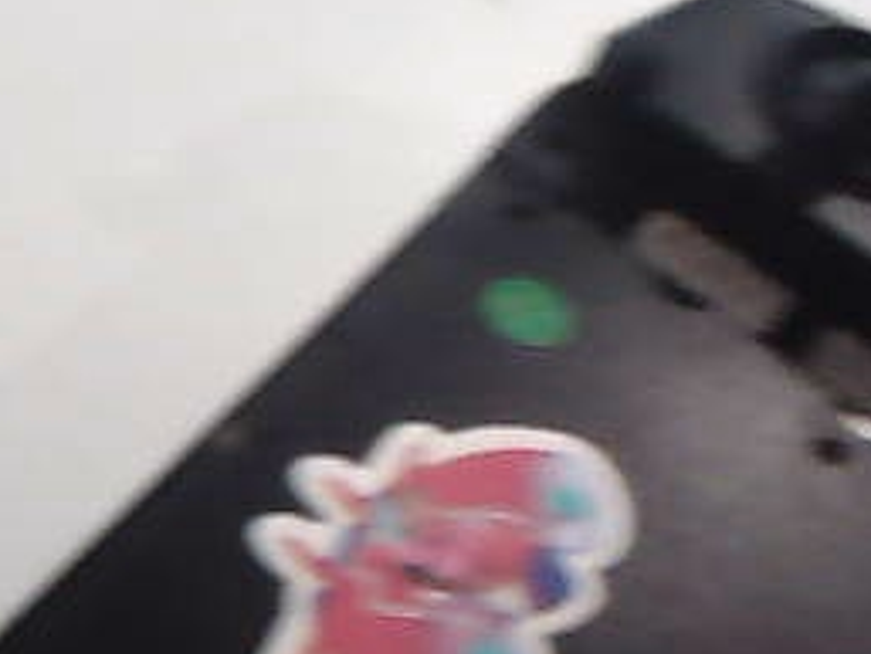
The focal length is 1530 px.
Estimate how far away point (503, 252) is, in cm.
19.5
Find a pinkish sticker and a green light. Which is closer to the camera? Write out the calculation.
Pinkish sticker: pixel (445, 554), depth ≈ 16.9 cm
Green light: pixel (520, 303), depth ≈ 19.1 cm
Depths: 16.9 < 19.1
Closer: pinkish sticker
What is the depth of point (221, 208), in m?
0.22
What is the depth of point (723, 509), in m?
0.18
